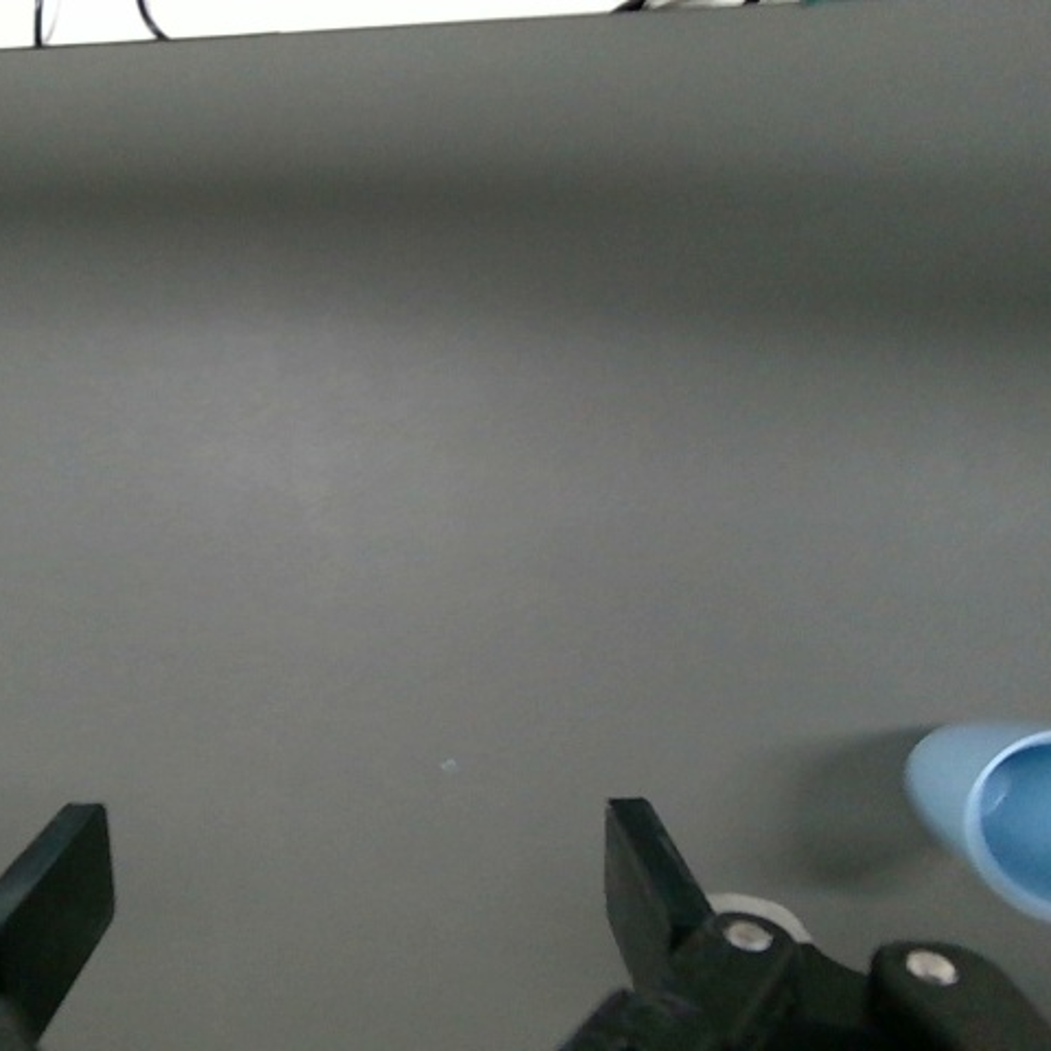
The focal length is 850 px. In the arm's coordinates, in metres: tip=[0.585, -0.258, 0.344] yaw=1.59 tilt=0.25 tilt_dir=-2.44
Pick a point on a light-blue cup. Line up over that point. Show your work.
Light-blue cup: at (1012, 793)
Spot straight below the gripper: (494, 699)
Gap right in the image ≈ 0.273 m
Gap up in the image ≈ -0.050 m
Image right, in the arm's axes = (cos(yaw), sin(yaw)) = (cos(1.59), sin(1.59)) = (-0.019, 1.000)
Image up, in the arm's axes = (-sin(yaw), cos(yaw)) = (-1.000, -0.019)
Move = gap right × image right + gap up × image up = 0.273 × (-0.019, 1.000) + (-0.050) × (-1.000, -0.019) = (0.045, 0.274) m
New position = tip + move = (0.585, -0.258) + (0.045, 0.274) = (0.630, 0.016) m
Distance to move = √(0.045² + 0.274²) = 0.278 m
Lined up already (within 0.02 m)? 0.278 ≥ 0.02, so no
